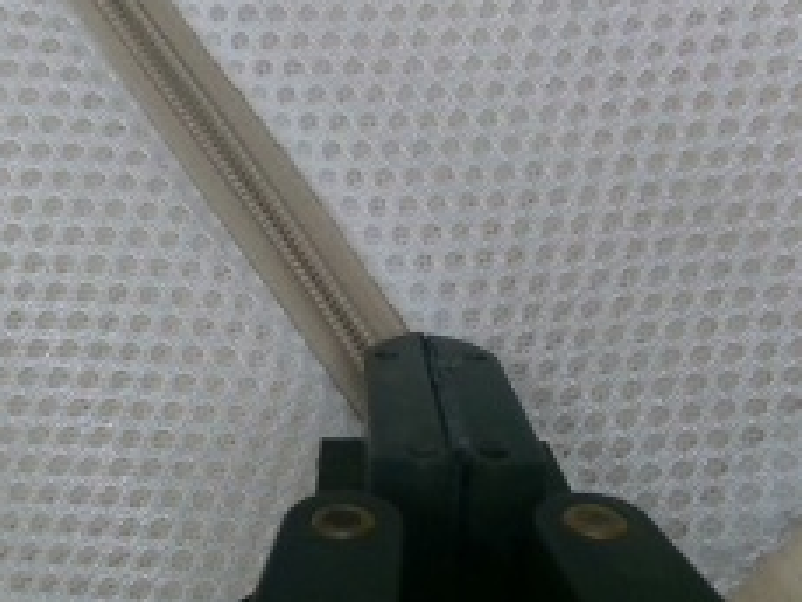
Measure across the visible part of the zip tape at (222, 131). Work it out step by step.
Real size: about 1.4 cm
Edges: (193, 177), (265, 126)
Apparent size = sqrt((265 - 193)^2 + (177 - 126)^2) = 88 px
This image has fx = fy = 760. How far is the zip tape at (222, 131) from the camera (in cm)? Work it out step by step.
Depth = focal length * real size / apparent size = 760 * 1.4 / 88 = 12.1 cm
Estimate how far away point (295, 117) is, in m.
0.12
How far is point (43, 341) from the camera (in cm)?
11.9
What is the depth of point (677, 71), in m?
0.11
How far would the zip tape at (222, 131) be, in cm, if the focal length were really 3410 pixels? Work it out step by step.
Depth = focal length * real size / apparent size = 3410 * 1.4 / 88 = 54.2 cm
